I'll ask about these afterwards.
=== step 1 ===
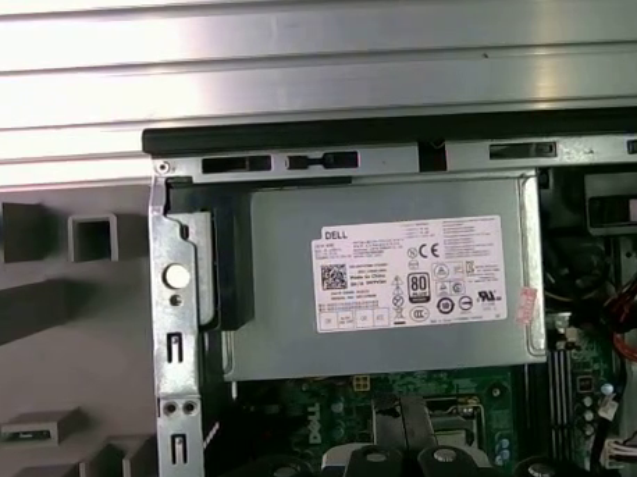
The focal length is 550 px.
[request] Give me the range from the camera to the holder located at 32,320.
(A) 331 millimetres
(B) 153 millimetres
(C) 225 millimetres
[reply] A
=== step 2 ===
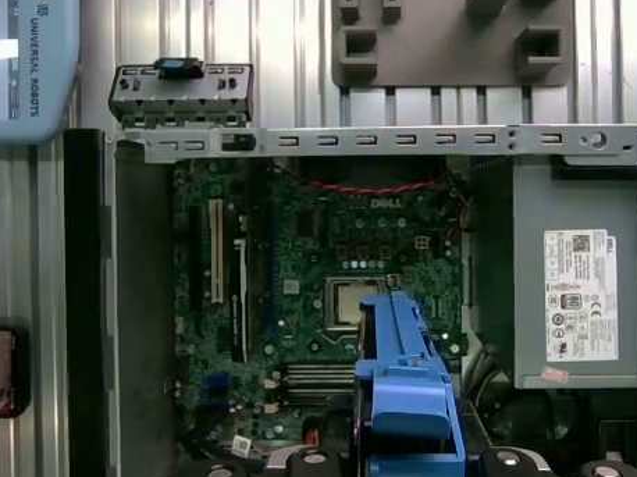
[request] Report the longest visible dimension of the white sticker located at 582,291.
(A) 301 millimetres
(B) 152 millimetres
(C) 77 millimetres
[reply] C
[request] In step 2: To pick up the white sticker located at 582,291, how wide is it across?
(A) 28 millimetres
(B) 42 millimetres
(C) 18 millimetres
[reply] B
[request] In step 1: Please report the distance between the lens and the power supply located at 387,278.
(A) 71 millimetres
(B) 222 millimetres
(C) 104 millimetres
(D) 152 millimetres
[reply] B
